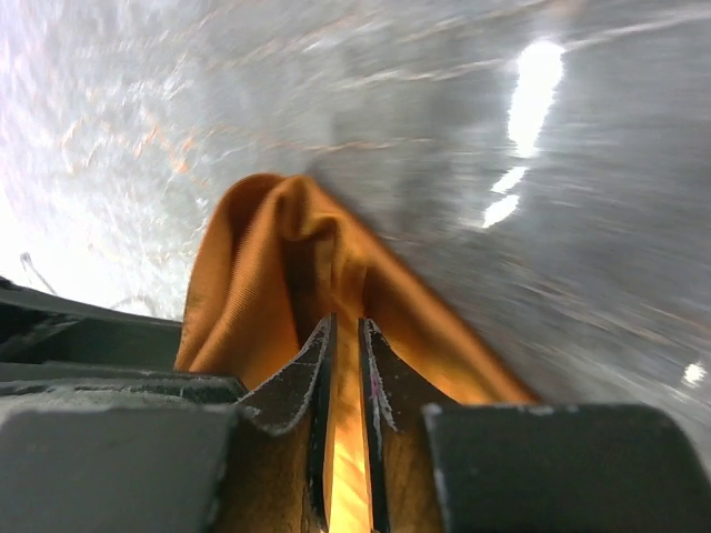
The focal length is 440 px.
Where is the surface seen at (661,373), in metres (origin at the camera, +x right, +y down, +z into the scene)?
(0.071, 0.024, 0.099)

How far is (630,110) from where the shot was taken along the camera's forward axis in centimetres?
8.4

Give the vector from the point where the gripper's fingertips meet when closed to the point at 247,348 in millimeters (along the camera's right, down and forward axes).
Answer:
(-35, 7, 2)

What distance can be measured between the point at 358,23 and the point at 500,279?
79mm

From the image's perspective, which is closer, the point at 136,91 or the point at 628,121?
the point at 628,121

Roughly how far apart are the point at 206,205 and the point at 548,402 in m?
0.169

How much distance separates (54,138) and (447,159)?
34.1cm

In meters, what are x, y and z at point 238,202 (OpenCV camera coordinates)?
(-0.041, -0.023, 0.155)

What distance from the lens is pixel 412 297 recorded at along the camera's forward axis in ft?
0.448

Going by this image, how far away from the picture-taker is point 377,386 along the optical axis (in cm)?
8.9

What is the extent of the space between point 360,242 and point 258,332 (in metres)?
0.049

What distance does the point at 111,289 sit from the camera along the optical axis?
15.09 inches

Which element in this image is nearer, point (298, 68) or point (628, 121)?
point (628, 121)

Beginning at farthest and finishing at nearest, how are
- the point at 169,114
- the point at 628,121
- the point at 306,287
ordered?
the point at 169,114 > the point at 306,287 > the point at 628,121

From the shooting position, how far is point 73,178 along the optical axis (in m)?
0.336

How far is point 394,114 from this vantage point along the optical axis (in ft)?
0.394

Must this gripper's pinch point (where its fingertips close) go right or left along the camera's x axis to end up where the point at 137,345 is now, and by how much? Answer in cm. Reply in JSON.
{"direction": "left", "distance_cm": 7.2}

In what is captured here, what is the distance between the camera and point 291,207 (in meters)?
0.149

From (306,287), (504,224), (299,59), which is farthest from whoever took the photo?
(306,287)

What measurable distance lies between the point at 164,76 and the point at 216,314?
0.381 ft

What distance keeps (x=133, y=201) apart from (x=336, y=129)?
0.189 m

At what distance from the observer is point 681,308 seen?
3.59 inches

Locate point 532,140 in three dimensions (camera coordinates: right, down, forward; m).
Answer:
(0.041, -0.029, 0.098)

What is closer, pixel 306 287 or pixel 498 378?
pixel 498 378

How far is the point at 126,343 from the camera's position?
0.482 feet

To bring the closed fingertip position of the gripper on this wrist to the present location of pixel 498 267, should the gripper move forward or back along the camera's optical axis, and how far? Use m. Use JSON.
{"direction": "back", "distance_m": 0.032}

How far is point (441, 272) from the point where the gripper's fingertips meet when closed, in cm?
3.9
